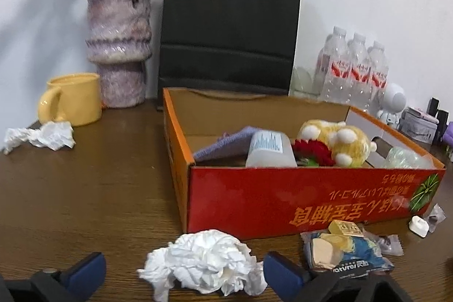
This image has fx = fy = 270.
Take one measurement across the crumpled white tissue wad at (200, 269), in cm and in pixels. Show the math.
Actual size ≈ 3.9 cm
Edges: (197, 232), (203, 294)
Size in pixels = √((203 - 197)² + (294 - 232)²) = 62 px
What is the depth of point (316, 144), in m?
0.285
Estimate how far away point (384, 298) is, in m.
0.072
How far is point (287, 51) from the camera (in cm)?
44.0
